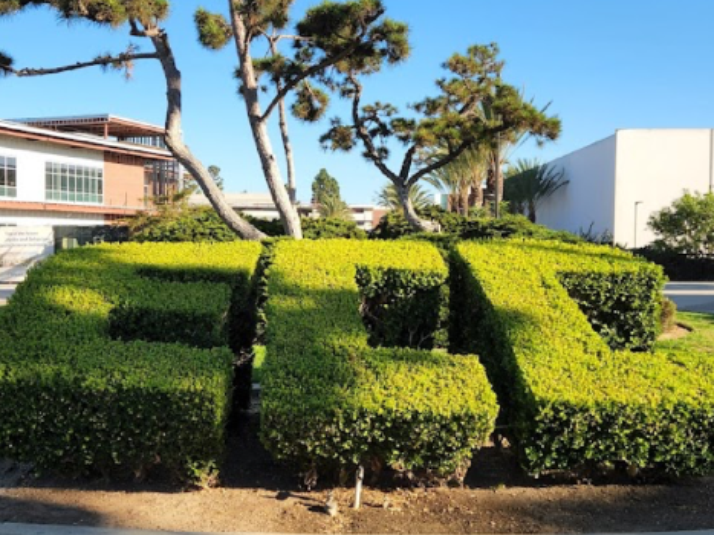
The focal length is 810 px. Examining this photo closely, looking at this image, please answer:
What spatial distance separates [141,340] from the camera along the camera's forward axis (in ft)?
14.5

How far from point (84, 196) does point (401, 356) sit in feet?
144

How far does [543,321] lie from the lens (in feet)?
15.0

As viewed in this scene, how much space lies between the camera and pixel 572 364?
4.14 metres

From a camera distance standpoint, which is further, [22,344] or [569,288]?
[569,288]

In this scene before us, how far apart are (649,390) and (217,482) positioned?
7.07 ft

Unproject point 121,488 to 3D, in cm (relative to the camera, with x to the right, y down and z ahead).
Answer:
(-117, 110, 395)

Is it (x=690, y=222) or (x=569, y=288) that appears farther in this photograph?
(x=690, y=222)

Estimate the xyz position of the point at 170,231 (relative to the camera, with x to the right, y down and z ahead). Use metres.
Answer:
(-3.39, -0.65, 14.72)

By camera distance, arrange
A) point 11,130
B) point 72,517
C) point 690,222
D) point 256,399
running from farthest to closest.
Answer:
1. point 11,130
2. point 690,222
3. point 256,399
4. point 72,517

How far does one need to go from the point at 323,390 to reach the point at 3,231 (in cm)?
3426

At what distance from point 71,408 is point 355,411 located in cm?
132

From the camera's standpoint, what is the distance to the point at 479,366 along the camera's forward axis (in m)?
4.10

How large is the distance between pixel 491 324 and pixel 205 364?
5.46ft

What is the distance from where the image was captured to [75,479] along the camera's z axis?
402 centimetres

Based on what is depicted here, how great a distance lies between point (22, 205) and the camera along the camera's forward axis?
41.0 metres

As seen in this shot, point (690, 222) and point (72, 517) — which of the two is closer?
point (72, 517)

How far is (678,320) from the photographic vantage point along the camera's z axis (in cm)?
1169

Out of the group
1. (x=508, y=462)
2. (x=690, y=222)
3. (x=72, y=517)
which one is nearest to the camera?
(x=72, y=517)

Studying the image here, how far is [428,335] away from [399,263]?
53 cm

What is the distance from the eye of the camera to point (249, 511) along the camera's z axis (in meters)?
3.69

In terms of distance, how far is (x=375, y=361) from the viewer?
4.03 m

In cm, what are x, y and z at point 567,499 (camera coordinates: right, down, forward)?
(102, 112, 392)
